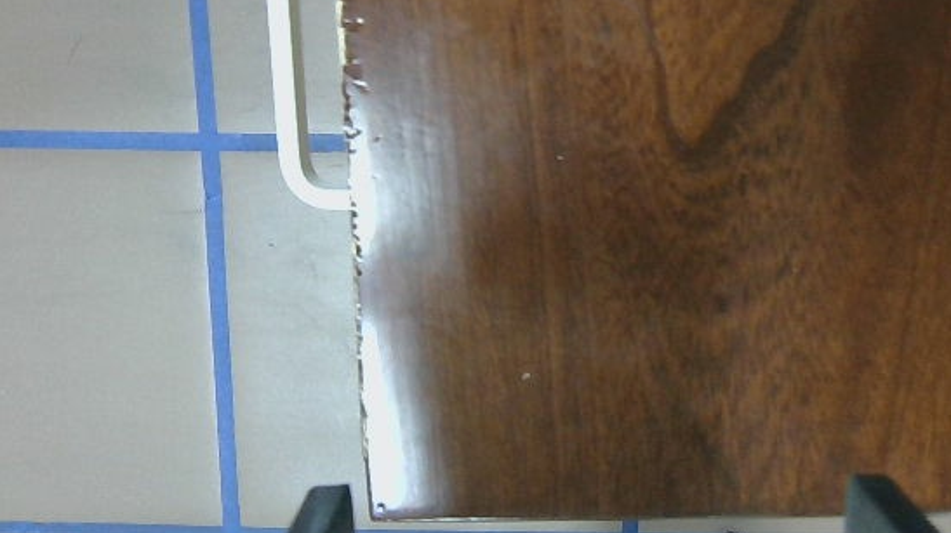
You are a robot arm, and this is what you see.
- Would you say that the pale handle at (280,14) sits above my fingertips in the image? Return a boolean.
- true
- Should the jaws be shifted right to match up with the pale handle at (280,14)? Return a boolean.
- false
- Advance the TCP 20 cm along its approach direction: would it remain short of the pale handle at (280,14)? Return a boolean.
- false
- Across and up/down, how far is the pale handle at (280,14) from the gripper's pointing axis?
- 10.1 cm to the left / 11.1 cm up
